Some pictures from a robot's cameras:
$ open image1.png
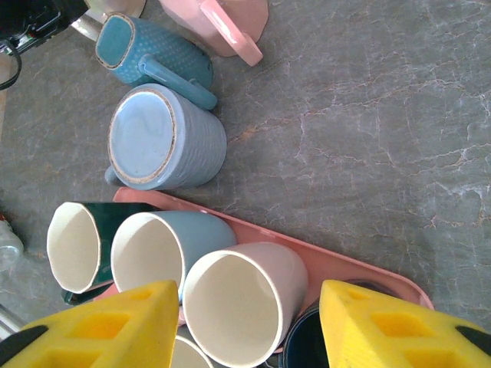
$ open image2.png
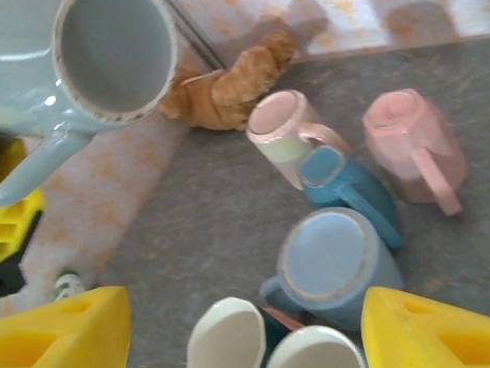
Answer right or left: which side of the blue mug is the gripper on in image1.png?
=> right
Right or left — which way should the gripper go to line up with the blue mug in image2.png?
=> right
